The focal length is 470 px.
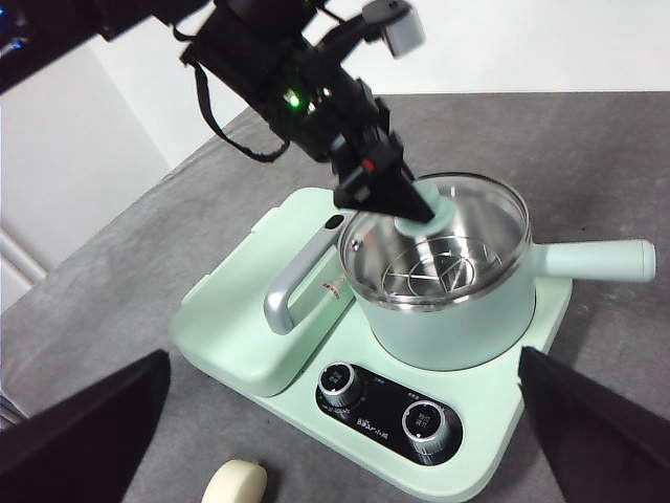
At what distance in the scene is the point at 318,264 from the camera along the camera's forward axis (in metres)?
0.472

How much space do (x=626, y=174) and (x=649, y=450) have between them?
0.580 m

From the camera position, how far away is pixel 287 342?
436mm

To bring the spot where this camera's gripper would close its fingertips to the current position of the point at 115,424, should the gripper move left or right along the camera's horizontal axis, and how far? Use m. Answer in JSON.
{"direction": "left", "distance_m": 0.048}

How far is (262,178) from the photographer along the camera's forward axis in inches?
33.37

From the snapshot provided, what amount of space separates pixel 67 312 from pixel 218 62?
1.947ft

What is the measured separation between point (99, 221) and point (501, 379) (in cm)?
147.8

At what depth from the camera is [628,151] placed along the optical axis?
59.1cm

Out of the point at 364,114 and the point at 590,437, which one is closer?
the point at 590,437

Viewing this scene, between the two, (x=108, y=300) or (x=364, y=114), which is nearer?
(x=364, y=114)

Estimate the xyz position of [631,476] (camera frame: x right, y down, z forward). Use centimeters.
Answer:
(4.9, 3.8, 8.0)

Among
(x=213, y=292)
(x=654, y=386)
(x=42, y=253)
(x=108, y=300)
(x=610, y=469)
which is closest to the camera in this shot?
(x=610, y=469)

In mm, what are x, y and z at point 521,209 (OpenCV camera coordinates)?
(140, -32, 373)

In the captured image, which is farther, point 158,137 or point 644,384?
point 158,137

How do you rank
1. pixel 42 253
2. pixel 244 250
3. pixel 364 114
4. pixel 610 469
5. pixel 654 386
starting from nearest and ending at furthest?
1. pixel 610 469
2. pixel 364 114
3. pixel 654 386
4. pixel 244 250
5. pixel 42 253

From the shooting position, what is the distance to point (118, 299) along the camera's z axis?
720 mm

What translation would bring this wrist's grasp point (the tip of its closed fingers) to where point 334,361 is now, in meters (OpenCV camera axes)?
(-0.009, 0.075, 0.320)

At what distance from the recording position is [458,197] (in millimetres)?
412

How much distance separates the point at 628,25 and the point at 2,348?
101.3 cm

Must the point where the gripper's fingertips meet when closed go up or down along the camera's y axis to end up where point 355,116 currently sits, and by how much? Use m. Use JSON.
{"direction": "up", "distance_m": 0.125}

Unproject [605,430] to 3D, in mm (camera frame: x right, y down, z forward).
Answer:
(47, 33, 86)

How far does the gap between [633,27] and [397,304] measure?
55.1 centimetres

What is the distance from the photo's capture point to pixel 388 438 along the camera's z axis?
369mm

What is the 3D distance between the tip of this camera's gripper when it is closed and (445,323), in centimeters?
24.2

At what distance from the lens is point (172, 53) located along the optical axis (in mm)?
1205

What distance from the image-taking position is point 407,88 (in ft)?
2.945

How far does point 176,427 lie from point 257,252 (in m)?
0.209
